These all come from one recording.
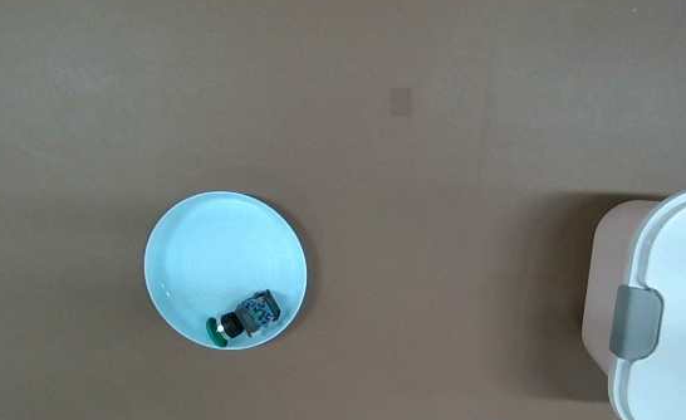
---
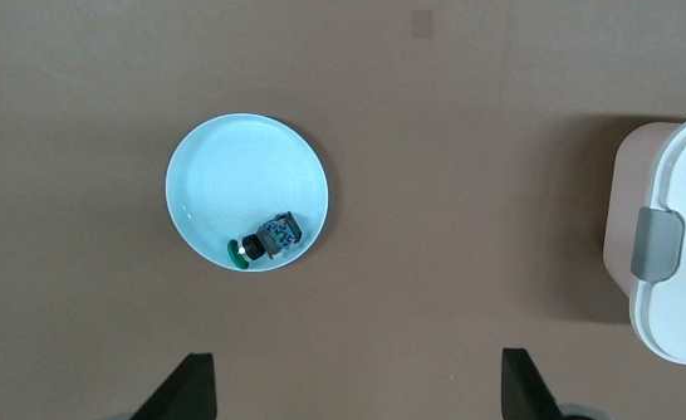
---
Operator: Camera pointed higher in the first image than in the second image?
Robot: yes
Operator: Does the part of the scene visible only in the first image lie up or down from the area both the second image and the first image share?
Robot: up
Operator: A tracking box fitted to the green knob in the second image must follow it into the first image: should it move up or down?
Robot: down
